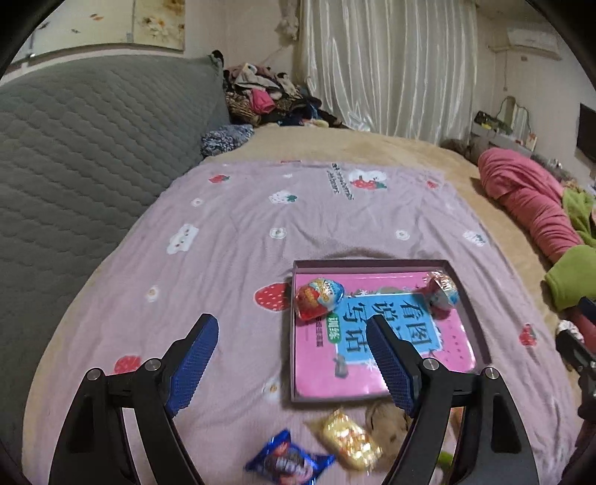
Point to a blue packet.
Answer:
[289,463]

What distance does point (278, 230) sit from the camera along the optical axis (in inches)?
18.86

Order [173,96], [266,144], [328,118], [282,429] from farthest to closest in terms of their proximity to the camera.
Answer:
[328,118] → [266,144] → [173,96] → [282,429]

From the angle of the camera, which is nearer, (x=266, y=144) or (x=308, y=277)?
(x=308, y=277)

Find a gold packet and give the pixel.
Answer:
(350, 444)

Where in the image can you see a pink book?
(369, 360)

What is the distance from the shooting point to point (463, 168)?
942mm

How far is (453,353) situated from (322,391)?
21.2cm

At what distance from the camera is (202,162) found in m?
0.954

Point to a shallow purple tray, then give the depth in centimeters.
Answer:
(373, 264), 39.2 centimeters

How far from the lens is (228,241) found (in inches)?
17.88

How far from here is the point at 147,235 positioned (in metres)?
0.465

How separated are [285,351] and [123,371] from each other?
0.811ft

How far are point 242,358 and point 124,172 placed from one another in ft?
2.042

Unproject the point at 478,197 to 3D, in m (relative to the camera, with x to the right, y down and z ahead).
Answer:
(0.725, -0.229, 0.673)

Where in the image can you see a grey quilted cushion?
(75,168)

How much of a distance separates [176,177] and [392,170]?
0.828 metres

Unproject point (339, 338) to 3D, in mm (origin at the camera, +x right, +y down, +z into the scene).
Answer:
(65, 119, 311)

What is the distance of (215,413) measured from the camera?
0.220 meters

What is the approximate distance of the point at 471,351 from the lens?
0.265m

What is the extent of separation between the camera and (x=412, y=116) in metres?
1.994

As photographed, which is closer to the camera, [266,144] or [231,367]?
[231,367]
